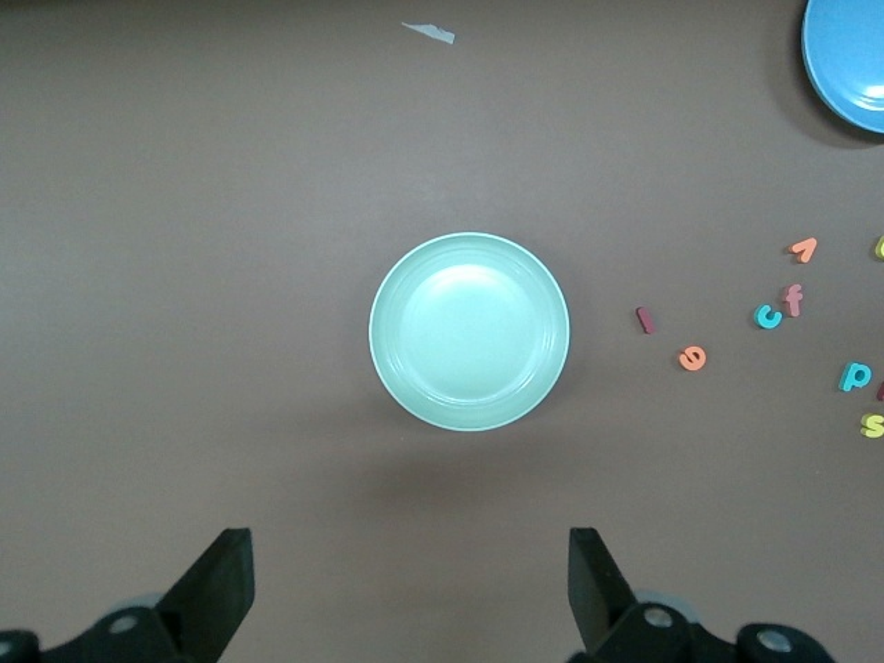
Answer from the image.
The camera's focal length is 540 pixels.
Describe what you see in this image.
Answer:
A top-down view shows a grey surface with a mint green dish near the middle and part of a blue dish in the top right corner. Small colourful letter- and number-like pieces are scattered on the right side. Two black gripper arms reach in from the bottom, and a small pale scrap lies near the top.
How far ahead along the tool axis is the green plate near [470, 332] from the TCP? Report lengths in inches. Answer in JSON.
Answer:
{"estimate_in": 15.3}
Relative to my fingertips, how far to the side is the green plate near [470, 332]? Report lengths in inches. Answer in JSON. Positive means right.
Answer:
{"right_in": 1.3}
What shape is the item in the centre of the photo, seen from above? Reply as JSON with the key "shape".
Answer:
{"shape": "round"}
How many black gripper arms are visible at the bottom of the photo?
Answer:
There are two black gripper arms.
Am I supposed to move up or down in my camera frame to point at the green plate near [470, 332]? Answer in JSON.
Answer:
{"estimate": "up"}
